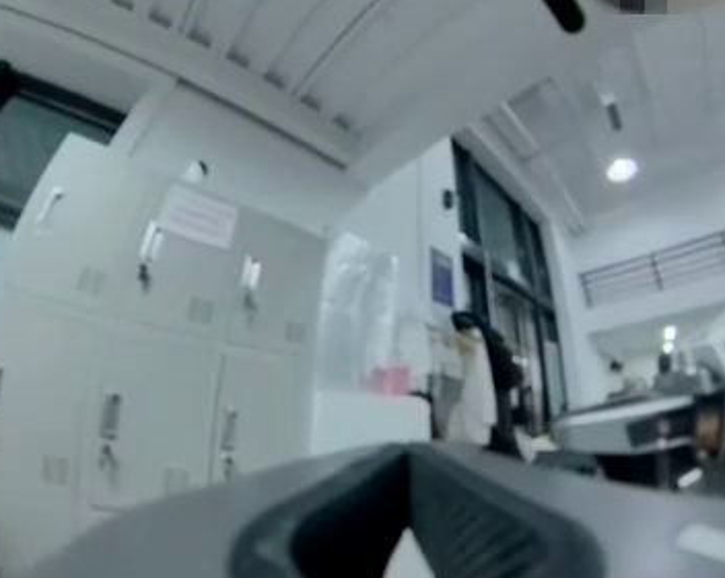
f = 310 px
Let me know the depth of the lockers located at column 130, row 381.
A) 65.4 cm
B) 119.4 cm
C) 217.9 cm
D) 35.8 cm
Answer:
A
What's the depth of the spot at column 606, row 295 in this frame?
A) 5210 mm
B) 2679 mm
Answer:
A
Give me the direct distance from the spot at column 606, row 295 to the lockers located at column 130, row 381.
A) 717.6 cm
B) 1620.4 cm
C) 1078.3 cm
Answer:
A
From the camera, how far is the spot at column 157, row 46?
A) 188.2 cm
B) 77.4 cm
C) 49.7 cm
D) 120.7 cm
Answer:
D
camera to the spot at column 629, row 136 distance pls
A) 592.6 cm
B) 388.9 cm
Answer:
B
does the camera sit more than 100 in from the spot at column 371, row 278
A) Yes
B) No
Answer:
B
